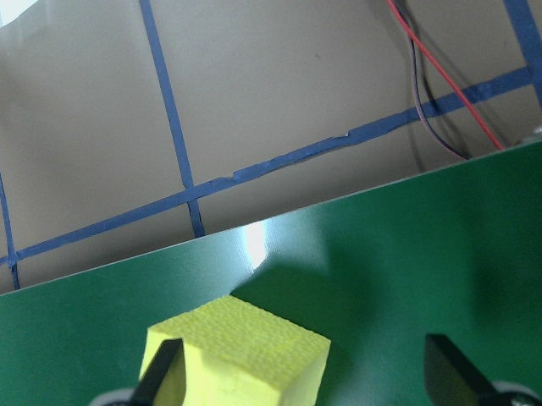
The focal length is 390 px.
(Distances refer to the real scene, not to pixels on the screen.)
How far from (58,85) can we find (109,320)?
0.818 ft

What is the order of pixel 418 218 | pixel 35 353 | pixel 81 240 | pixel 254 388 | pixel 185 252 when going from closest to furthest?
pixel 254 388
pixel 418 218
pixel 185 252
pixel 35 353
pixel 81 240

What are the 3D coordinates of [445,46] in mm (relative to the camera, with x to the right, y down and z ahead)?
(99, -91, 228)

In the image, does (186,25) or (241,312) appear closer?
(241,312)

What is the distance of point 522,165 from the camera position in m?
0.15

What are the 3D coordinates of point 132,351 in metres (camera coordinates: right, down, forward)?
(-0.090, 0.095, 0.248)

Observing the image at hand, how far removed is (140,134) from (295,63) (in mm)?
149

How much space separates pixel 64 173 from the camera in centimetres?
37.7

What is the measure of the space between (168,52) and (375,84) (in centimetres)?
17.4

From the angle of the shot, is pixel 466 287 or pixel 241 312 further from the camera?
pixel 241 312

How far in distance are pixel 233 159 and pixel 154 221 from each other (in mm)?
91

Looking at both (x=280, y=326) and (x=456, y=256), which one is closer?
(x=456, y=256)

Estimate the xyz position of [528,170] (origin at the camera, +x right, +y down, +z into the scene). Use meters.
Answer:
(0.098, -0.012, 0.150)

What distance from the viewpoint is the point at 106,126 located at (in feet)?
1.15

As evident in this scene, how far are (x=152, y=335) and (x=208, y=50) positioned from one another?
21.9 centimetres

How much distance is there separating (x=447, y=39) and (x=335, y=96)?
7.2 cm

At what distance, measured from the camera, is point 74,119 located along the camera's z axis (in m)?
0.37

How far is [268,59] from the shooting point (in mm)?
279

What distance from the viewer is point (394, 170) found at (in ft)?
0.79

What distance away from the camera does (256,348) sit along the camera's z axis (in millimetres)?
167

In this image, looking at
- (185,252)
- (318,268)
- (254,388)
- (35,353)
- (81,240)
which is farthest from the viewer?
(81,240)

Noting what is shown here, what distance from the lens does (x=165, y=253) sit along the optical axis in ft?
0.77

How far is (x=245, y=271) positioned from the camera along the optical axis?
0.690ft
